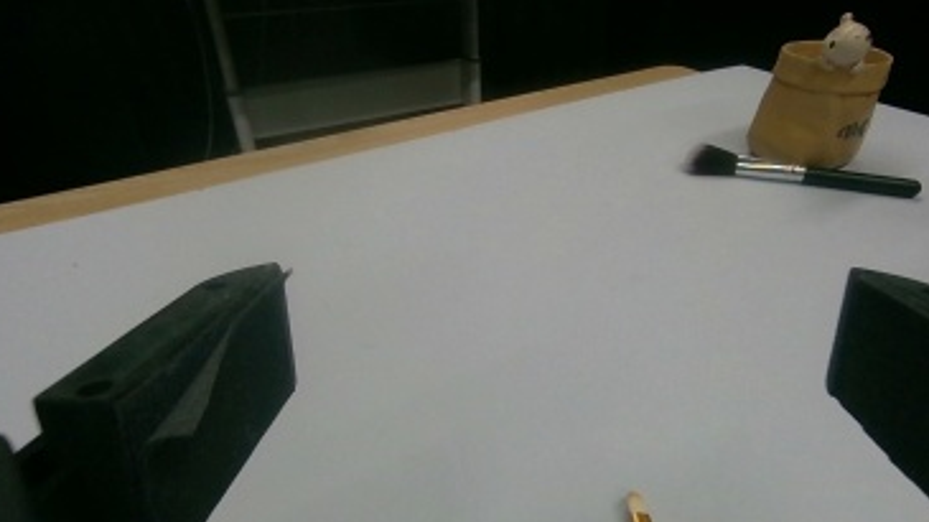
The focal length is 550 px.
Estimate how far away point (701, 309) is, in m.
0.276
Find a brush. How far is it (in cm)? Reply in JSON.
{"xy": [713, 161], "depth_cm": 39.5}
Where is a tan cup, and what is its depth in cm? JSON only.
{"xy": [815, 108], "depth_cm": 37.7}
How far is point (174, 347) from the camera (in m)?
0.064
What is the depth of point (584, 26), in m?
1.973
